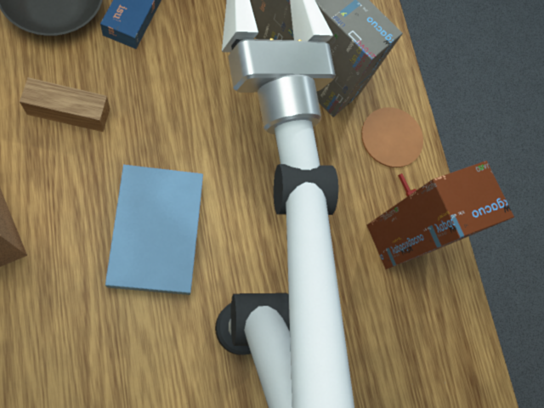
Question: Camera-to-box located at 155,230 range?
Answer: 0.72 m

Question: Looking at this photo, what's the depth of point 376,124?
Answer: 0.84 m

Question: Depth of point 158,172 from the viewer?
Answer: 0.74 m

Question: How far from the camera would you say point 157,206 is?
Answer: 0.73 m

Question: From the camera's viewpoint, is point 359,140 closer in than the block located at 65,104?
Answer: nope

Question: i need the depth for point 404,245
Answer: 0.71 m

Question: Depth to the coaster located at 392,137, please.
Answer: 0.84 m

Question: From the camera, how far is point 94,215?
Answer: 0.73 m

